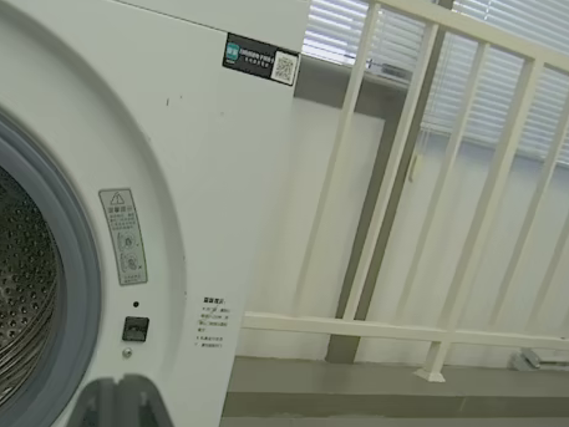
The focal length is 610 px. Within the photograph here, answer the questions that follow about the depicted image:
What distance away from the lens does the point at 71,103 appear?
419 millimetres

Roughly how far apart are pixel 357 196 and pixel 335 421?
53.7 cm

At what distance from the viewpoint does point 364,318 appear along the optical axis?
1.60m

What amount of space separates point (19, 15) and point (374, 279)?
50.46 inches

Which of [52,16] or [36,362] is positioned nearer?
[52,16]

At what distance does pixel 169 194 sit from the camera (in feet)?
1.52

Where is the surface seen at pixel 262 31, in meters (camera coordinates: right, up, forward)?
(-0.019, 0.129, 0.471)

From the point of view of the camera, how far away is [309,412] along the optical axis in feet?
4.95

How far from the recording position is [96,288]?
459 mm

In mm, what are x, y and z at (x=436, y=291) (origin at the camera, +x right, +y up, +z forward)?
(364, -200, 1662)

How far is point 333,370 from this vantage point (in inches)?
64.39

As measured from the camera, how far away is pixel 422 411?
63.50 inches

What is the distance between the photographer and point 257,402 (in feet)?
4.77

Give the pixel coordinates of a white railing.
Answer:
(522,177)

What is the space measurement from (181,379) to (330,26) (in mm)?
1029

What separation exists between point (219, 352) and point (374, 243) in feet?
3.44
